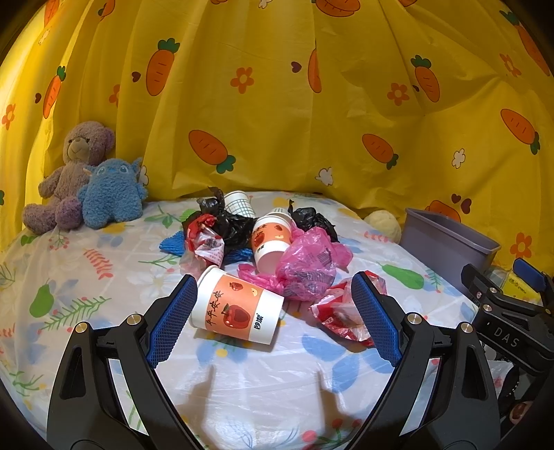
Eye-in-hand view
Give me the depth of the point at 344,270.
324 millimeters

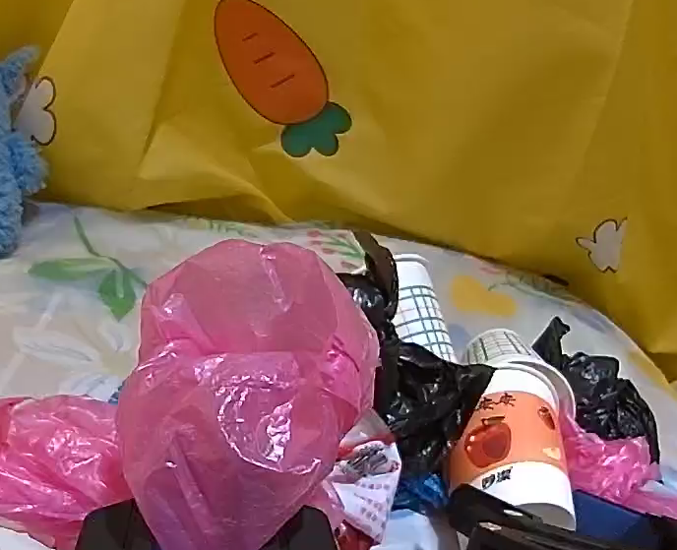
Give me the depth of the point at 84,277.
370 millimeters

